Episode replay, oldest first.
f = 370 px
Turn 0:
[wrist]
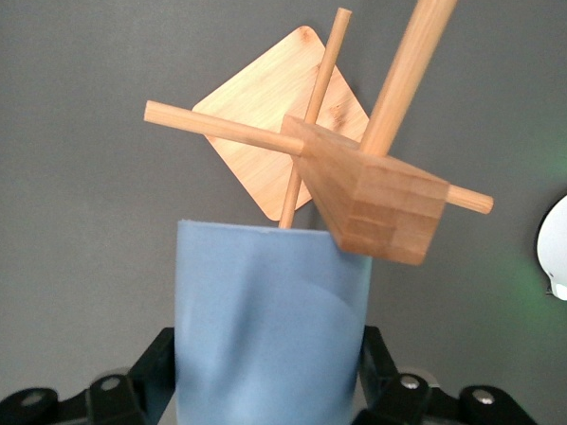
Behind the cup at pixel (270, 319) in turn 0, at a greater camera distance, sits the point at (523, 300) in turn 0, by 39.7 cm.
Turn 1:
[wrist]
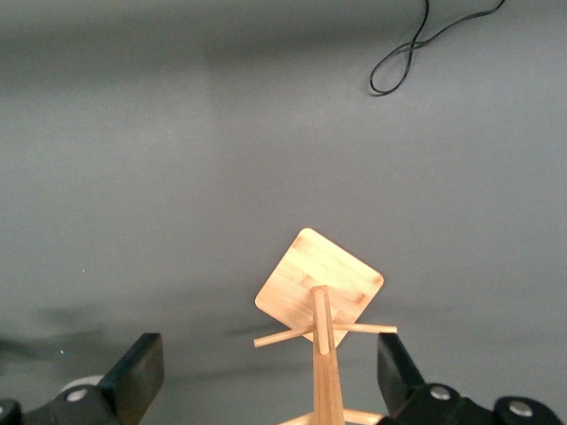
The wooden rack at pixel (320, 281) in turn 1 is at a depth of 60.4 cm.
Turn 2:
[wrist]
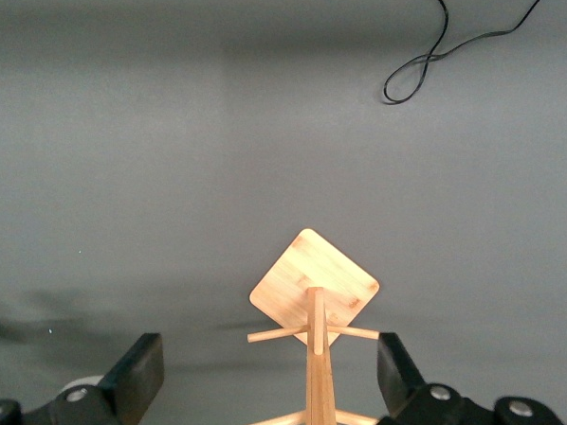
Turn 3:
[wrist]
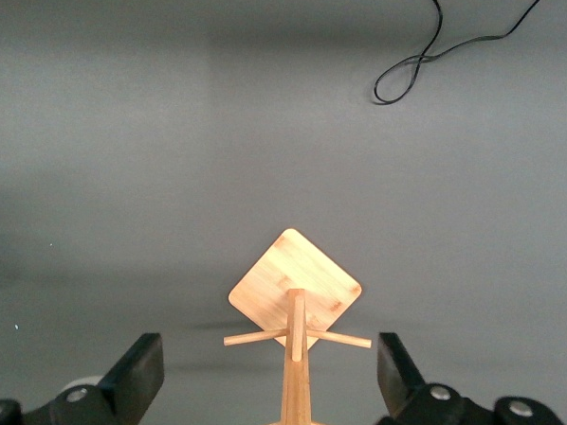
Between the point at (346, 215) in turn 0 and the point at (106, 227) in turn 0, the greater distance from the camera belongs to the point at (106, 227) in turn 0.
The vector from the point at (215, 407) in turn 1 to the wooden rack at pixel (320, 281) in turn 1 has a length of 30.4 cm.
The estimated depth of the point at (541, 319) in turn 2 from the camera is 60.2 cm.
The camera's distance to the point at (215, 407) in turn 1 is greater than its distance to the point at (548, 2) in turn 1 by 11.8 cm.
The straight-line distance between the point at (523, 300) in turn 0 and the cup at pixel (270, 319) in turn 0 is 53.4 cm.
